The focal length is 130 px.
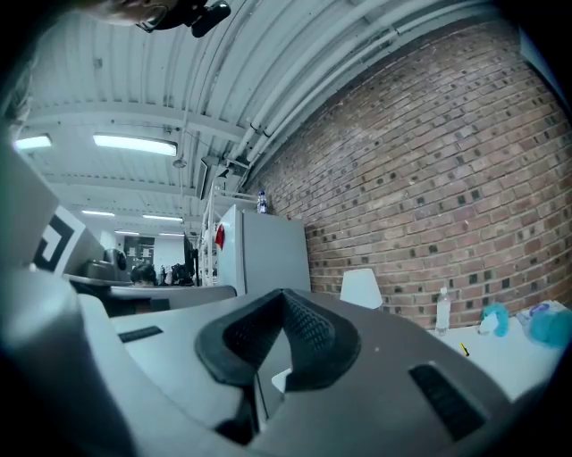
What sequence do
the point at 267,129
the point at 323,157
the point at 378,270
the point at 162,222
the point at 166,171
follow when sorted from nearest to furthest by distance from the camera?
the point at 378,270
the point at 323,157
the point at 267,129
the point at 166,171
the point at 162,222

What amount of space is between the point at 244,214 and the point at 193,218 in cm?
444.6

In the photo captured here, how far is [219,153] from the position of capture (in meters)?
1.911

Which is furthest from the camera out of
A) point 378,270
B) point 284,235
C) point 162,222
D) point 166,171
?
point 162,222

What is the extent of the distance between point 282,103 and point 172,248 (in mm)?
5874

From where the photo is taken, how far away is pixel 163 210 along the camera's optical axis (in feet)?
11.416

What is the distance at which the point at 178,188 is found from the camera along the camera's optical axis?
2564mm

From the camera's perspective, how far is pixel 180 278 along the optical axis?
412.4 centimetres

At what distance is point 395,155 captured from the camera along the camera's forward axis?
1.882 ft

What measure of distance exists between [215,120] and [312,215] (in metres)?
1.643

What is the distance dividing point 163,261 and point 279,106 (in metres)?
5.989

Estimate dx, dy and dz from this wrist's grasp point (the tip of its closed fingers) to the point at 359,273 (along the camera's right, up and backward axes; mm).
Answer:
(358, -174, -451)

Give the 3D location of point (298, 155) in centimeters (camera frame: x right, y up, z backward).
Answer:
(14.1, 68.5, -125.2)

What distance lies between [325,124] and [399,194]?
85.1 cm

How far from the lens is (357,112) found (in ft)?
2.440

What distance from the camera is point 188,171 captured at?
218.7 cm

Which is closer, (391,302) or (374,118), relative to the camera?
(391,302)

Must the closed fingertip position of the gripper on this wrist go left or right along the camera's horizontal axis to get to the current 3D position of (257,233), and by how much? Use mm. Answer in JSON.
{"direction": "left", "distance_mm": 144}

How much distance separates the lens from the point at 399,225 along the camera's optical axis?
56.6 cm

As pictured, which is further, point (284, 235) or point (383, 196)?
point (284, 235)

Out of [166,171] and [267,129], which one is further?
[166,171]

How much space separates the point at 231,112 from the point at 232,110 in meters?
0.043

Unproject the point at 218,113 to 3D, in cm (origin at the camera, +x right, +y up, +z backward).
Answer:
(-79.4, 135.1, -127.5)

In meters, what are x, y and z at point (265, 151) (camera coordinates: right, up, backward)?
(-0.250, 1.026, -1.743)

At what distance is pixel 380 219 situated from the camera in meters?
0.648

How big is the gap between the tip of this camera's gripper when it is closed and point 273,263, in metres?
0.708

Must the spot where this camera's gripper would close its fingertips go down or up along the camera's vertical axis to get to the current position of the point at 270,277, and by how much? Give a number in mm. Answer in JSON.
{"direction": "down", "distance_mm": 252}
